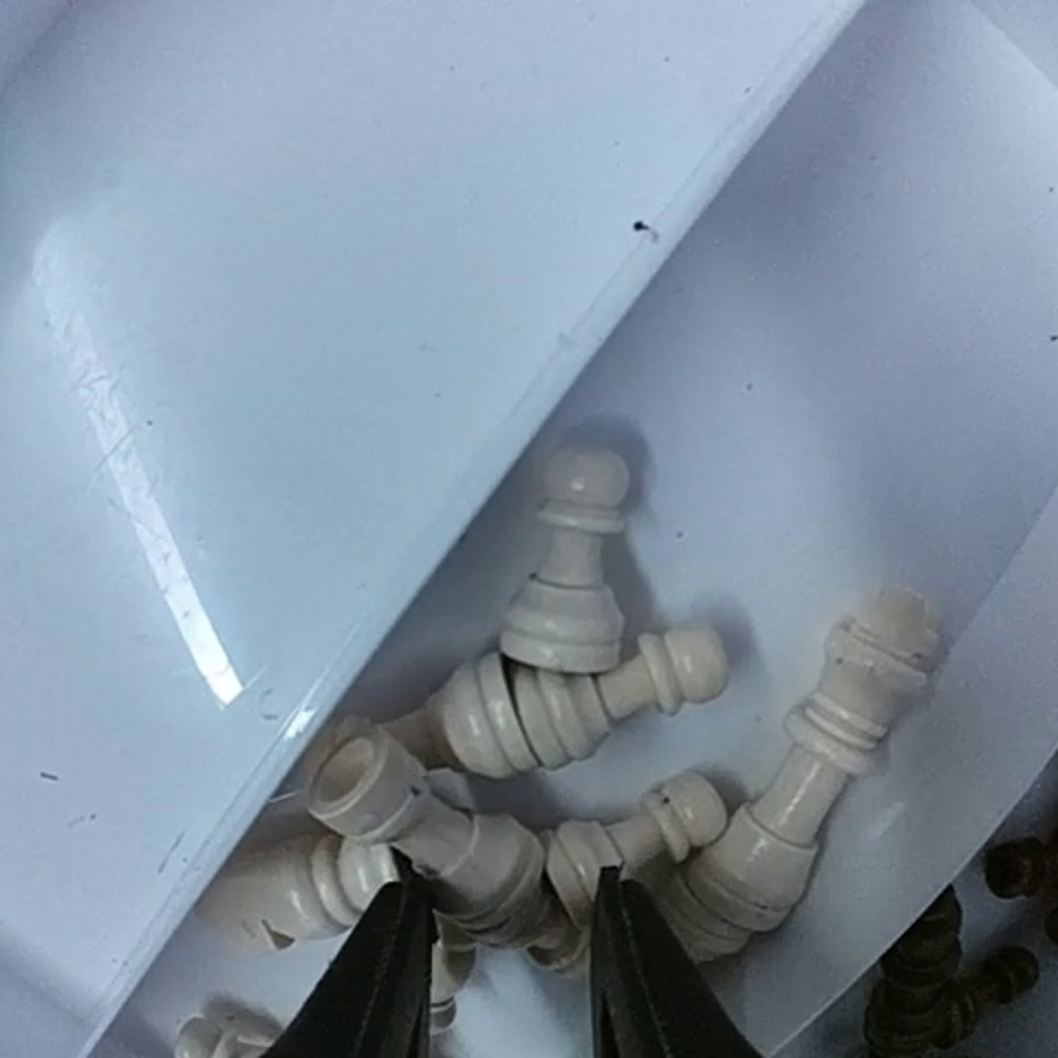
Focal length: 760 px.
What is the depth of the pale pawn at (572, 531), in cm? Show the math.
Physical size ≈ 2.8 cm
Endpoints: (557, 671), (582, 448)
Size in pixels = √((582 − 557)² + (671 − 448)²) = 224 px
Depth = focal length × physical size ÷ size in pixels = 760 × 2.8 ÷ 224 = 9.5 cm
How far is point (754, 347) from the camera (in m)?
0.100
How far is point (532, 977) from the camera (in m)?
0.113
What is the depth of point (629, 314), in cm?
9.9
